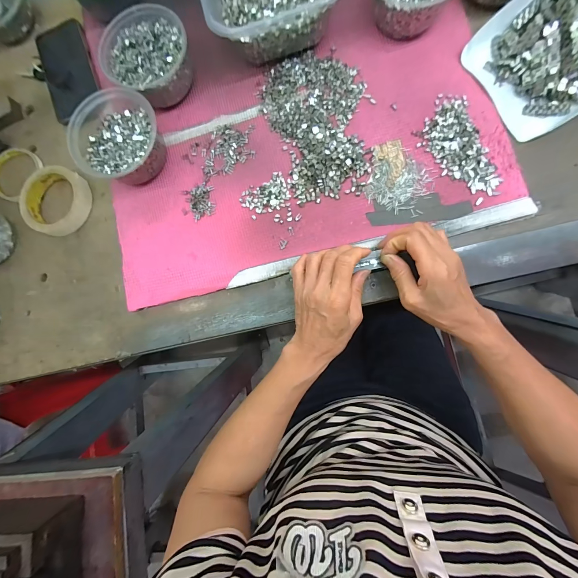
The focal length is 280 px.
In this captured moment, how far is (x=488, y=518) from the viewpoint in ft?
0.729

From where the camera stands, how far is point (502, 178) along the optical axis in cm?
34.2

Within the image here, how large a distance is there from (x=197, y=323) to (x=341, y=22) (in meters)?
0.461

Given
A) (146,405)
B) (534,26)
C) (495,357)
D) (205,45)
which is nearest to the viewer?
(495,357)

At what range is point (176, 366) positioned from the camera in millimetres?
975

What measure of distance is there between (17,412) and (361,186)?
1.158 metres

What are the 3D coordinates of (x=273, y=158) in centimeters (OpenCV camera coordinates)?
(-2.2, -17.8, 38.4)

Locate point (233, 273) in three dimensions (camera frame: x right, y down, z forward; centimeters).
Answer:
(-7.4, -2.0, 37.6)

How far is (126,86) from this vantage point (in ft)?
1.165

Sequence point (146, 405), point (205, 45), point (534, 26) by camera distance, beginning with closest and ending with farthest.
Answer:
1. point (534, 26)
2. point (205, 45)
3. point (146, 405)

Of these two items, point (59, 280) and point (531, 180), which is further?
point (59, 280)

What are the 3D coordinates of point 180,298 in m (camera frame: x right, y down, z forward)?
(-0.146, 0.013, 0.381)

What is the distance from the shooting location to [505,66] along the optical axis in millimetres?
351

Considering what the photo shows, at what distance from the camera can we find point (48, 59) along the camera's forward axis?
19.84 inches

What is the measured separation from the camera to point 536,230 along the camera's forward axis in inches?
13.40

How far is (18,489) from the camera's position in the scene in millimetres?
423

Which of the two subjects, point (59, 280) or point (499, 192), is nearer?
point (499, 192)

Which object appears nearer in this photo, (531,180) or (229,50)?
(531,180)

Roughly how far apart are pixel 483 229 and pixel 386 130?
17.6cm

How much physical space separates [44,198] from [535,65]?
68.3cm

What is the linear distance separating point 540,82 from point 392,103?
170mm

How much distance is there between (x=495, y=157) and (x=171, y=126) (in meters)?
0.434

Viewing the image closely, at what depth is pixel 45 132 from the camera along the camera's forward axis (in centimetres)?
45.0
